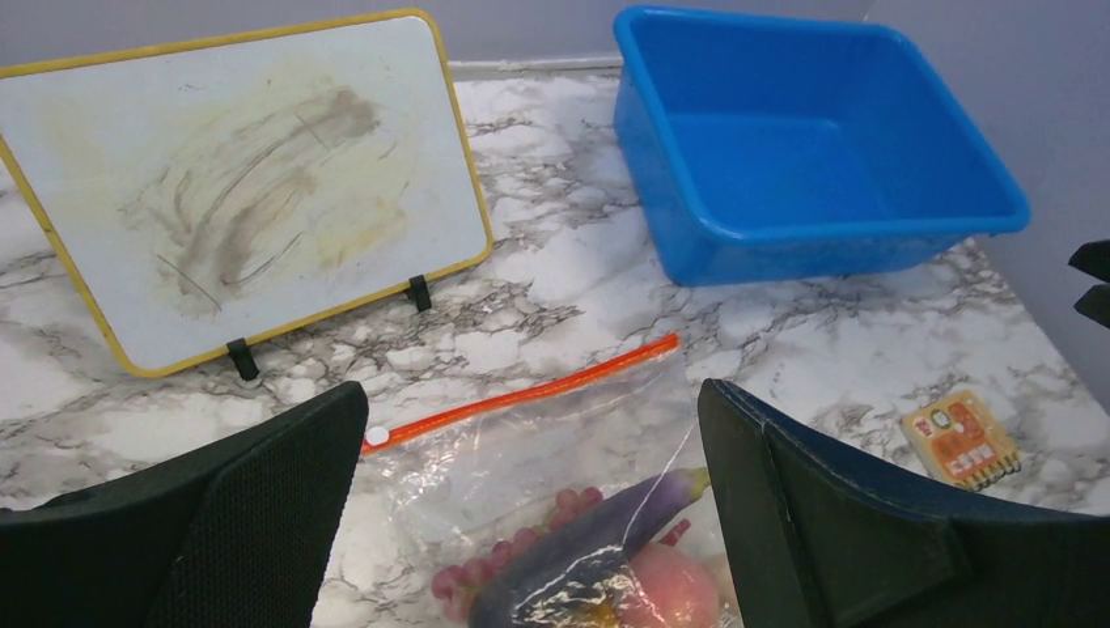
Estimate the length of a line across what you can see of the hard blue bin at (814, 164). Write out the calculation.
Actual size ≈ 38.8 cm
Edges: (622, 149), (972, 124)
Apparent size = √((972 - 622)² + (149 - 124)²) = 351 px
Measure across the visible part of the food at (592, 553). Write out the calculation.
Actual size ≈ 5.1 cm
Edges: (568, 521), (619, 589)
Apparent size = √((619 - 568)² + (589 - 521)²) = 85 px
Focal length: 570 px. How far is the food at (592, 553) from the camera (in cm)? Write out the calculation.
Depth = focal length × actual size / apparent size = 570 × 5.1 / 85 = 34.2 cm
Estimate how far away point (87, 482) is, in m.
0.390
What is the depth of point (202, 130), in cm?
39.0
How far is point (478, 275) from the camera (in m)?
0.538
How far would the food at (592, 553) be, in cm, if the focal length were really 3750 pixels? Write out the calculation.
Depth = focal length × actual size / apparent size = 3750 × 5.1 / 85 = 225.0 cm
